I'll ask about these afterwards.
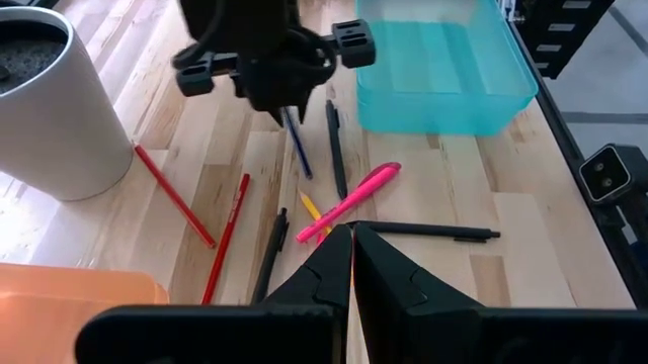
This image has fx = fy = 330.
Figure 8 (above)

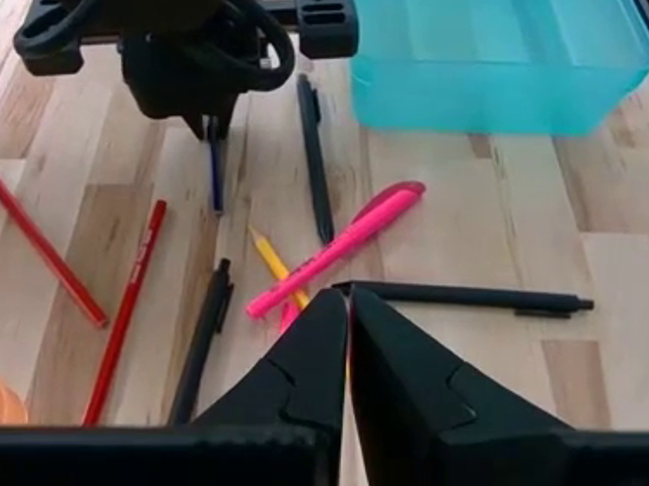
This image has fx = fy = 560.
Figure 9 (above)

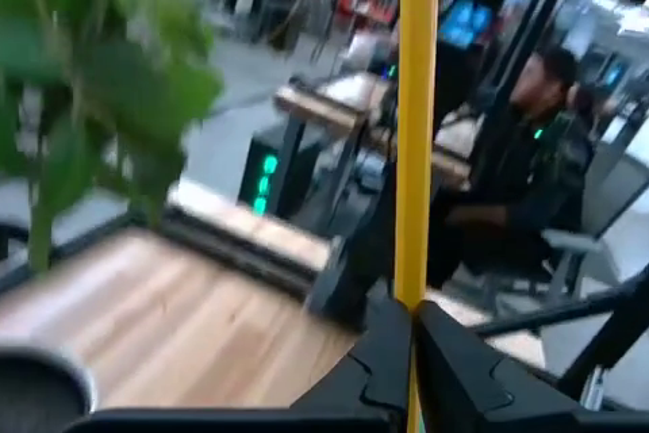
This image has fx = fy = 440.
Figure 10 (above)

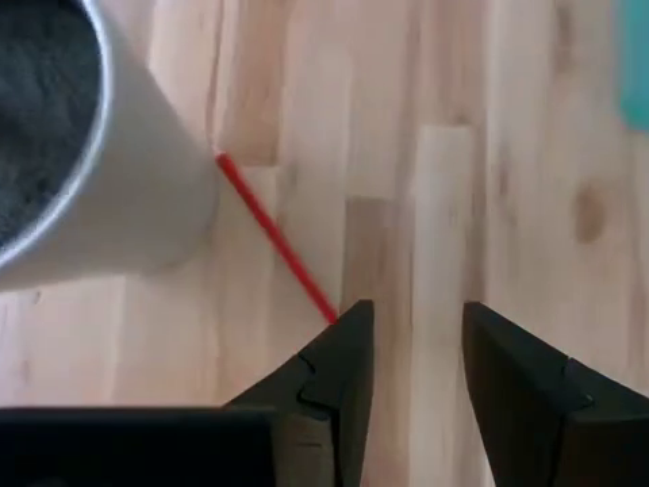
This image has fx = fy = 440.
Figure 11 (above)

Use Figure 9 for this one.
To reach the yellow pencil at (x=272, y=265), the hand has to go left.
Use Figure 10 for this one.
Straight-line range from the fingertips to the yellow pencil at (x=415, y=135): 46 mm.
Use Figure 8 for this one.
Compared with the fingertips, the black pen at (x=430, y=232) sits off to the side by 88 mm right.
